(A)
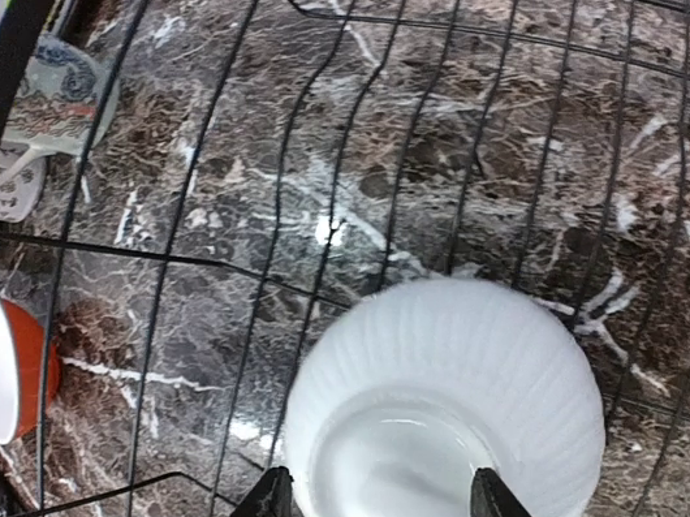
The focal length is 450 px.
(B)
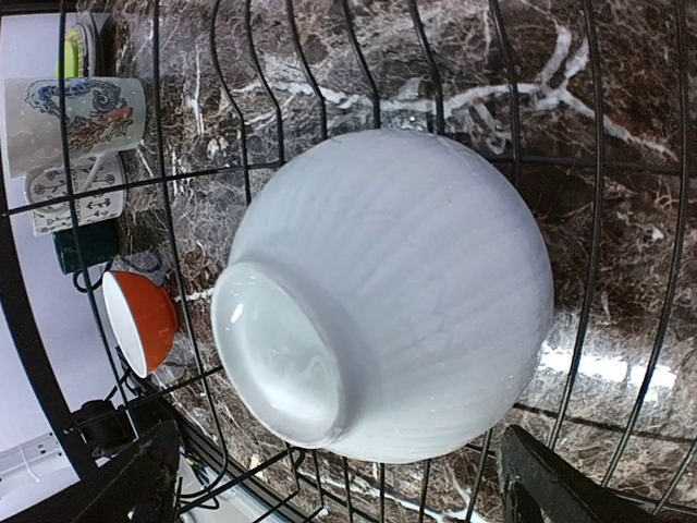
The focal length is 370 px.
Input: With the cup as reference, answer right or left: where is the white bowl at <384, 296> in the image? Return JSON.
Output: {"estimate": "right"}
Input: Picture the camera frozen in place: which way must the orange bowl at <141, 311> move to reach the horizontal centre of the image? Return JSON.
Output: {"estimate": "right"}
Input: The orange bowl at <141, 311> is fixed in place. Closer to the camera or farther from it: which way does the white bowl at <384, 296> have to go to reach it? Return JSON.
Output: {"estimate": "farther"}
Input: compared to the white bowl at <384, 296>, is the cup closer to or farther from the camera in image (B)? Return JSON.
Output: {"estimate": "farther"}
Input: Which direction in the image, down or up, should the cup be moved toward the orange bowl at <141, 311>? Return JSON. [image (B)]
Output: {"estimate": "down"}
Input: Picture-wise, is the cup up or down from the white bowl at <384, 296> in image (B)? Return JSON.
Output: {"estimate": "up"}
